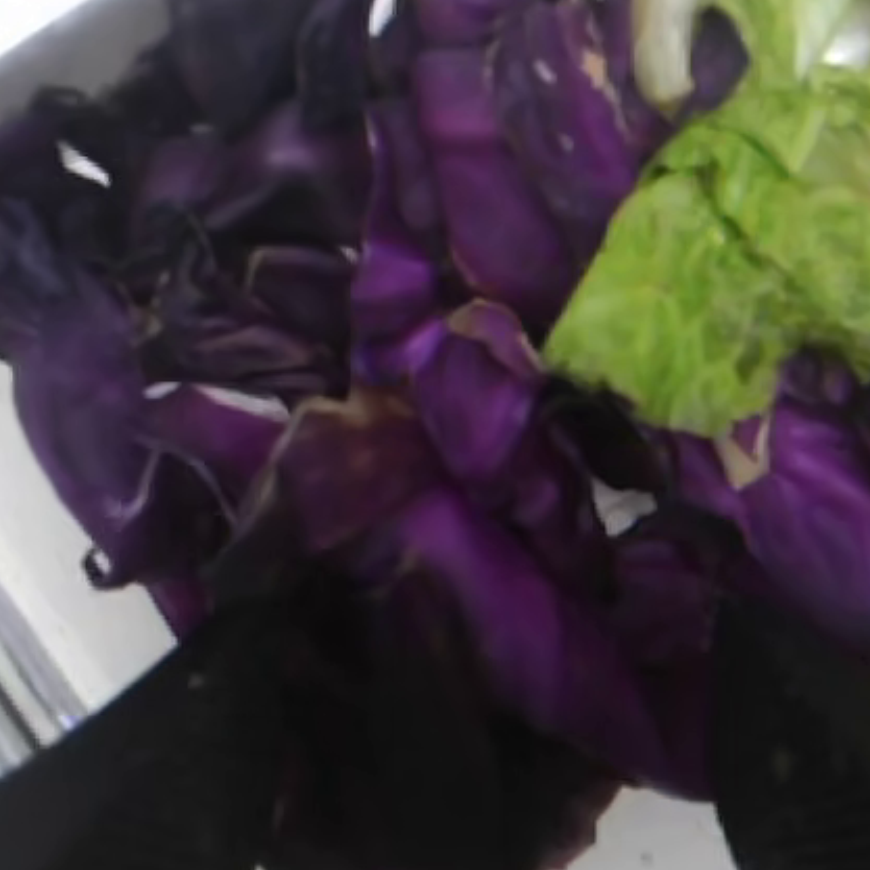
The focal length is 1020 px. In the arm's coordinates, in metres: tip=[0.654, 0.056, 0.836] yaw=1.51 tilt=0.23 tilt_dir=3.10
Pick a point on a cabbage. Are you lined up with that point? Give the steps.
Cabbage: at (449, 505)
Where the gripper would land: (498, 660)
Error right in the image ≈ -0.005 m
Error up in the image ≈ 0.019 m
Image right, in the arm's axes = (cos(yaw), sin(yaw)) = (cos(1.51), sin(1.51)) = (0.061, 0.998)
Image up, in the arm's axes = (-sin(yaw), cos(yaw)) = (-0.998, 0.061)
Move = error right × image right + error up × image up = -0.005 × (0.061, 0.998) + 0.019 × (-0.998, 0.061) = (-0.019, -0.004) m
Target = tip + move = (0.654, 0.056) + (-0.019, -0.004) = (0.635, 0.052) m
Distance to move = √((-0.019)² + (-0.004)²) = 0.019 m
Lined up (within 0.02 m)? 0.019 < 0.02, so yes
